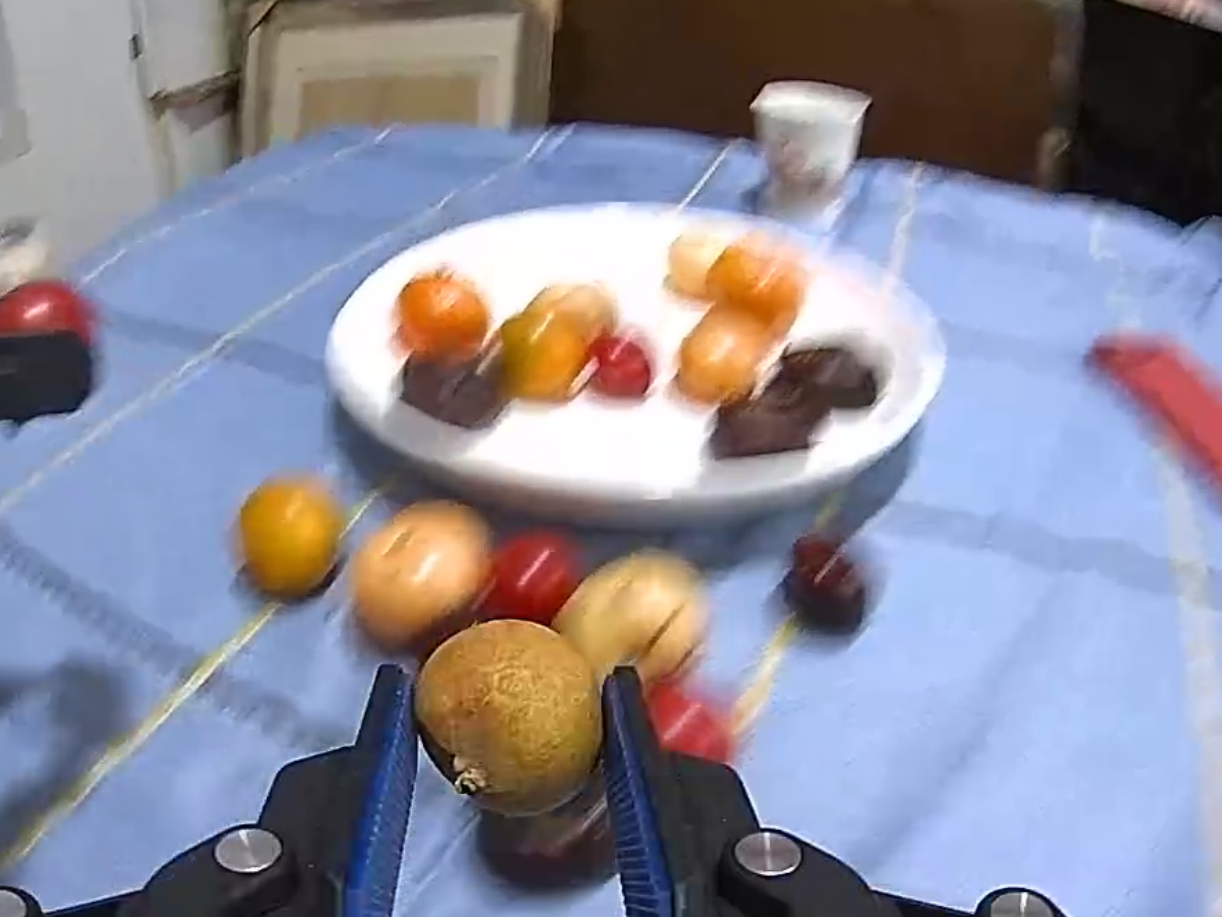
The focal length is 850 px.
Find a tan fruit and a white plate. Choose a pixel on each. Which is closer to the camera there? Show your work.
Tan fruit: at (501, 697), depth: about 11.1 cm
White plate: at (639, 441), depth: about 32.5 cm
Depths: 11.1 < 32.5
Closer: tan fruit
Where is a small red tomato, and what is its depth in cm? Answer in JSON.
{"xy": [539, 567], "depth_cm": 24.8}
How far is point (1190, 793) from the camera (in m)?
0.18
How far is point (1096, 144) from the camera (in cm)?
96.2
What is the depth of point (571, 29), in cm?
129.5
